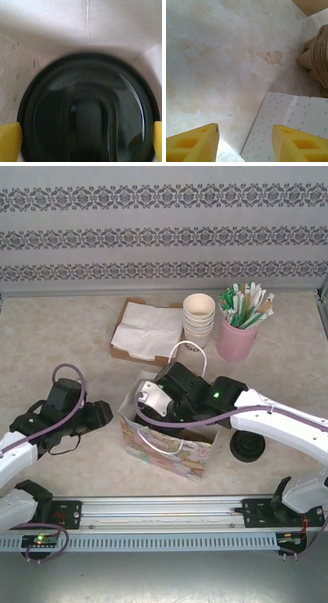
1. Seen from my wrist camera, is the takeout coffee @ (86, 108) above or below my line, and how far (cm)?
0.8 cm up
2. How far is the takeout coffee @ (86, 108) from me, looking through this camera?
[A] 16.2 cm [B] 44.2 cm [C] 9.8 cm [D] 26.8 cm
C
